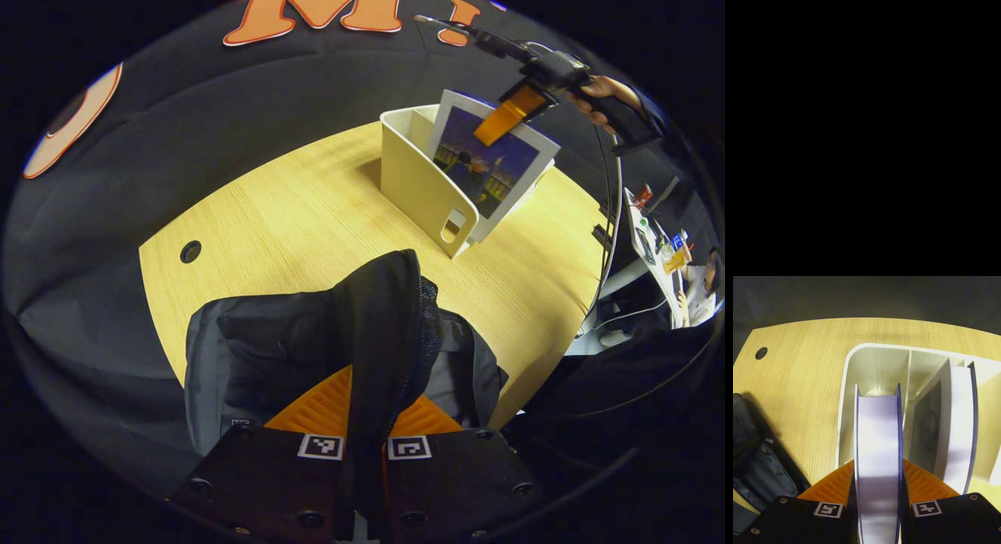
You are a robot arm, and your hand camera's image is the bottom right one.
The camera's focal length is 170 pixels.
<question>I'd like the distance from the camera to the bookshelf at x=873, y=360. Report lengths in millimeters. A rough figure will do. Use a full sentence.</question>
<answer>From the viewpoint of this photo, the bookshelf at x=873, y=360 is 252 millimetres away.</answer>
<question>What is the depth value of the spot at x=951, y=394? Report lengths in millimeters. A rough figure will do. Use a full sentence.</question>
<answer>Along the camera's viewing axis, the spot at x=951, y=394 is 149 millimetres out.</answer>
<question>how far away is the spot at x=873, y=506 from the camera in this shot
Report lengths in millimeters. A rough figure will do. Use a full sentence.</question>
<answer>Seen from the camera, the spot at x=873, y=506 lies at a depth of 108 millimetres.</answer>
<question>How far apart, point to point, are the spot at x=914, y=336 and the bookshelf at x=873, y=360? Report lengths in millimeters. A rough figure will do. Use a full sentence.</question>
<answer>The distance separating the spot at x=914, y=336 and the bookshelf at x=873, y=360 is roughly 239 millimetres.</answer>
